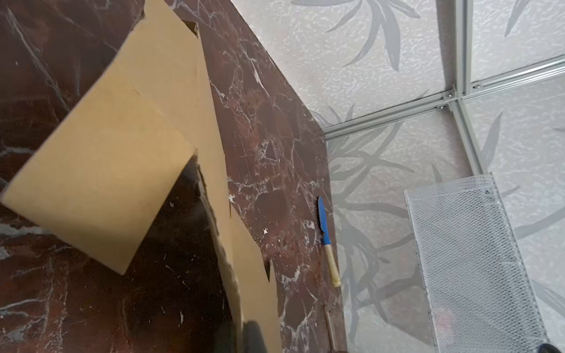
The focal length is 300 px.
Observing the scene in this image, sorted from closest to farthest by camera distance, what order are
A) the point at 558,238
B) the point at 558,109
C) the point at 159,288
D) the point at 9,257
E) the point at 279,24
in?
the point at 9,257
the point at 159,288
the point at 279,24
the point at 558,238
the point at 558,109

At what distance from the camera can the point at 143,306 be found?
27.5cm

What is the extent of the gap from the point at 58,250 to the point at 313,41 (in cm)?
67.2

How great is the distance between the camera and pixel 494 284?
716 mm

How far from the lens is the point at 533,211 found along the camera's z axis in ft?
2.572

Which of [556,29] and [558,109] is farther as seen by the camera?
[558,109]

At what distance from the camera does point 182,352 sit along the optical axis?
0.309 meters

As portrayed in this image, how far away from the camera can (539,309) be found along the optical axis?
725mm

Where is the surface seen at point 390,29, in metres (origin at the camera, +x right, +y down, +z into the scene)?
(0.242, -0.317, 0.729)

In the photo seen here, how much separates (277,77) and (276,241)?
367 mm

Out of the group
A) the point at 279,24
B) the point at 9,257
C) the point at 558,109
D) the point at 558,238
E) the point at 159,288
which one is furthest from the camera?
the point at 558,109

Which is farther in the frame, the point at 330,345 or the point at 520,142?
the point at 520,142

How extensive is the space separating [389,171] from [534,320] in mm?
427

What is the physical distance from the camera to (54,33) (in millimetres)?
240

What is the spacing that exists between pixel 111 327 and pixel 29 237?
0.098m

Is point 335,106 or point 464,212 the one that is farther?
point 335,106

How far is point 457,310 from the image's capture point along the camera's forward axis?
0.717 meters

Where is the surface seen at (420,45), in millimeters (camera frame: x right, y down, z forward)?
(325, -297, 777)

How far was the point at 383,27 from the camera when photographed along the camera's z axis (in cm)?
72.0

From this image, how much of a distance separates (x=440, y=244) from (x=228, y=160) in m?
0.585

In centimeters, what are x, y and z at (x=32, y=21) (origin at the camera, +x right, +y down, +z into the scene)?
(-20.9, -12.1, 22.3)

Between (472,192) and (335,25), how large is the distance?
0.486 m

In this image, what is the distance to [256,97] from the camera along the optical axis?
1.944 feet
